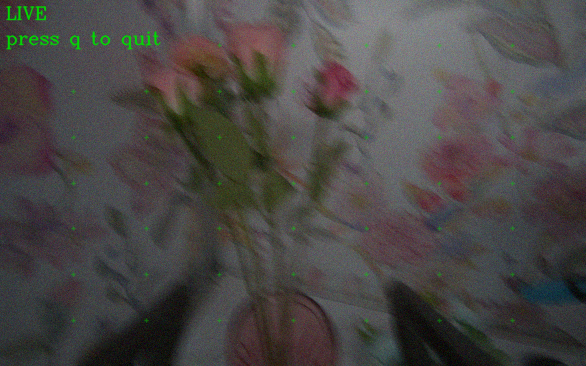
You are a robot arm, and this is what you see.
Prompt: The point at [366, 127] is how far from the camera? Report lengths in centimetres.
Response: 40.2 cm

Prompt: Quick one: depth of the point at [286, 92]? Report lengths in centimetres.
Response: 41.1 cm

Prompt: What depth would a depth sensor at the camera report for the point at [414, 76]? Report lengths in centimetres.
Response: 36.3 cm

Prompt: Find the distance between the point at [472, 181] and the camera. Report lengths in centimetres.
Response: 39.3 cm

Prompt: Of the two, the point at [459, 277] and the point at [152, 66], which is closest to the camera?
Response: the point at [152, 66]

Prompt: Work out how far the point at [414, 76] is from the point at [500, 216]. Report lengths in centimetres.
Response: 30.9 cm

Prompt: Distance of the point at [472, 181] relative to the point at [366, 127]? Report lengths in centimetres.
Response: 22.2 cm

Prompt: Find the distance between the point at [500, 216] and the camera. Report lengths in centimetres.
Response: 40.0 cm

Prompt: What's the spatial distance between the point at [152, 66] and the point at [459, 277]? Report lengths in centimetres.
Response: 70.8 cm

